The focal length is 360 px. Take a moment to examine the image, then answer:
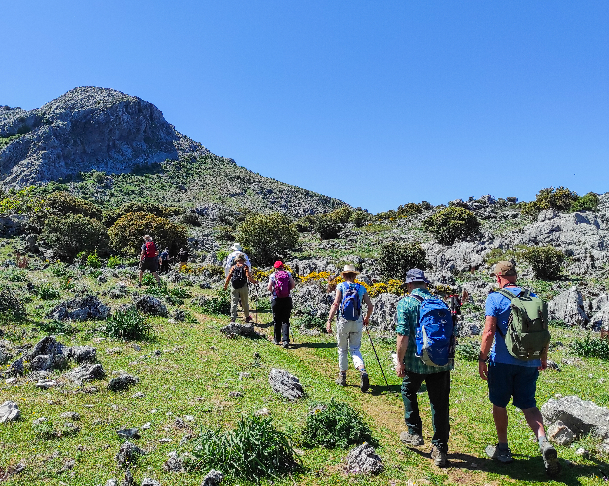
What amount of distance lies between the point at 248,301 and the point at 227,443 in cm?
1275

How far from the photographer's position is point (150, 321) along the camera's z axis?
404 inches

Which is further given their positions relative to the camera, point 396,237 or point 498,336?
point 396,237

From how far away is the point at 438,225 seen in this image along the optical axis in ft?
127

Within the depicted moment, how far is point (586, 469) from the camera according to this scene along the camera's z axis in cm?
397

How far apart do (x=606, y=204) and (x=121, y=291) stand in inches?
1979

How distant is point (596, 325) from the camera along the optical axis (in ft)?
42.2

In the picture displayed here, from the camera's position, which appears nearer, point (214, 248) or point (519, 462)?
point (519, 462)

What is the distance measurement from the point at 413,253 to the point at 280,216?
46.8ft

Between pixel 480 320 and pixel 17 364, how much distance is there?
1361cm

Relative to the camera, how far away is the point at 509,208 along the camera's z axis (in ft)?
173

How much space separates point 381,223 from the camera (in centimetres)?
5256

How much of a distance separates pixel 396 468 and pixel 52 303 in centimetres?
1099

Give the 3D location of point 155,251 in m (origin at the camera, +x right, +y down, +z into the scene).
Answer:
(-6.46, 0.36, 15.54)

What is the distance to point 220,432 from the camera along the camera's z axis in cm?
439

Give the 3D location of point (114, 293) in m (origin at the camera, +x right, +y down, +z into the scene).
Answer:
(-6.70, 1.80, 12.62)

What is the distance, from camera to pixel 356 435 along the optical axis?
175 inches

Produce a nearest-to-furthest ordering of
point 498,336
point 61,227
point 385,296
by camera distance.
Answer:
point 498,336 < point 385,296 < point 61,227

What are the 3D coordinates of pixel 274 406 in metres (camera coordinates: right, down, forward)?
(-0.45, 2.50, 5.46)

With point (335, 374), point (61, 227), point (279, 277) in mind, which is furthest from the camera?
point (61, 227)

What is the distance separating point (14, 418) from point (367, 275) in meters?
19.5

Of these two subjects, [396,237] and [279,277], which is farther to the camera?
[396,237]

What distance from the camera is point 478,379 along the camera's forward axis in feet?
24.8
